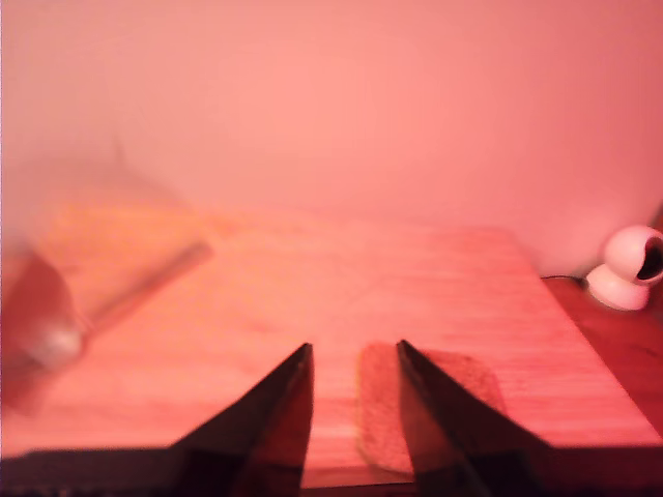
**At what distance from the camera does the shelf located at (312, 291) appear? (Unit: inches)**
15.7 inches

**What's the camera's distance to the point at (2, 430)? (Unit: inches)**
11.4 inches

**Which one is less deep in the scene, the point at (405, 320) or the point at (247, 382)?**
The point at (247, 382)

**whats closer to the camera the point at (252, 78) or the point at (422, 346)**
The point at (422, 346)

